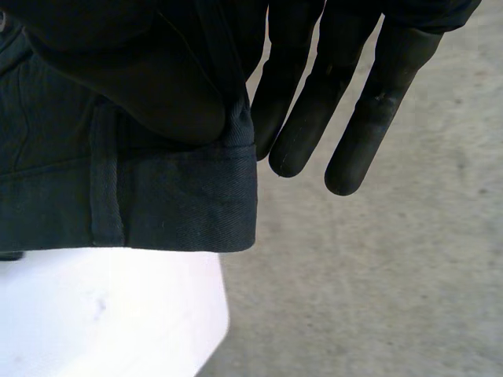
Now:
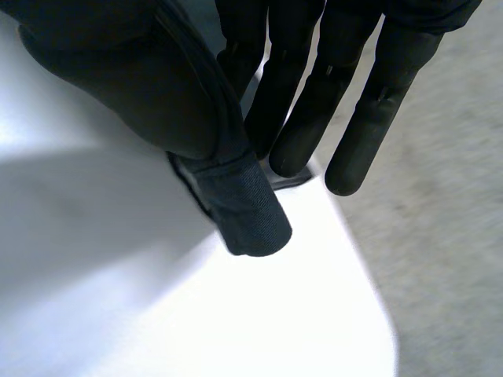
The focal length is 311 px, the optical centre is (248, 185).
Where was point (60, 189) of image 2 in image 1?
out of view
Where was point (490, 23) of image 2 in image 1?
[332, 131]
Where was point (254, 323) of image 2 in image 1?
[93, 284]
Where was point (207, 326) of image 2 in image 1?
[58, 277]
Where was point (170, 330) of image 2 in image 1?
[32, 273]
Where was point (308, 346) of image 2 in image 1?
[133, 309]
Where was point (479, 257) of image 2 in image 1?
[293, 282]
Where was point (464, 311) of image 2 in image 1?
[276, 318]
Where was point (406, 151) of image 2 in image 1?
[267, 197]
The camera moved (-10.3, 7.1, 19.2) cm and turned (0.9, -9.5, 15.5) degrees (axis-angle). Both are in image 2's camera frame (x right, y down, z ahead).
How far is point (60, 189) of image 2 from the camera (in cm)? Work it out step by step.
Same point in image 1: out of view, so can't triangulate
Depth by eye ~ 17.5 cm
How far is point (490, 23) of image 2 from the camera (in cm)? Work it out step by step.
Same point in image 1: (332, 131)
Lens distortion: small
Without the rotation = (332, 131) rotated by (-0.9, 9.5, -15.5) degrees = (371, 104)
Parallax in x = 371 - 490 = -119 px
Pixels from centre = 371 - 248 = 123 px
Depth = (focal length * move right - pixels from centre * move ahead) / parallax = (311 * (-10.3) - 123 * 19.2) / (-119) = (-3203.3 - 2361.6) / (-119) = -5564.9 / (-119) = 46.8 cm
